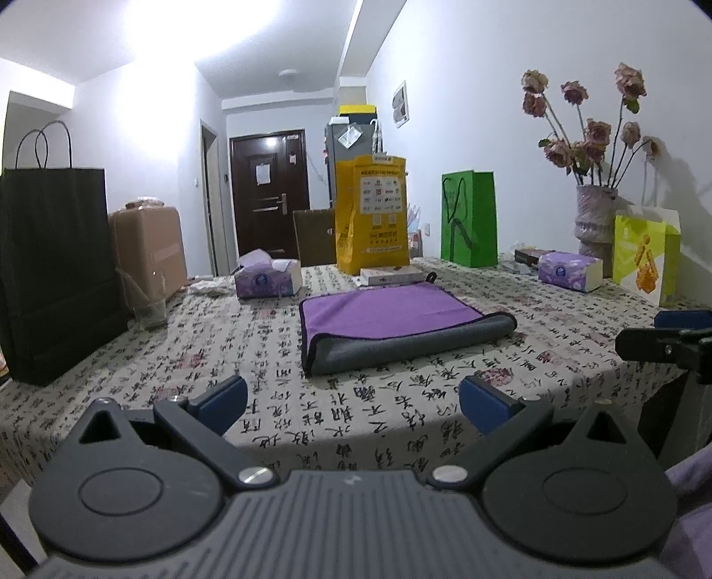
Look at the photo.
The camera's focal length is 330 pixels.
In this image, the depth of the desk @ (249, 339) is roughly forty-nine centimetres.
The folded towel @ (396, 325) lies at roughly fifty centimetres from the camera.
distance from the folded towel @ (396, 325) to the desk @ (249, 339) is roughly twenty-three centimetres
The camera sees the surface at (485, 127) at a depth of one hundred thirty-two centimetres.
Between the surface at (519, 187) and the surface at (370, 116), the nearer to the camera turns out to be the surface at (519, 187).
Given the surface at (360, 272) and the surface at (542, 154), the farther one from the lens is the surface at (542, 154).
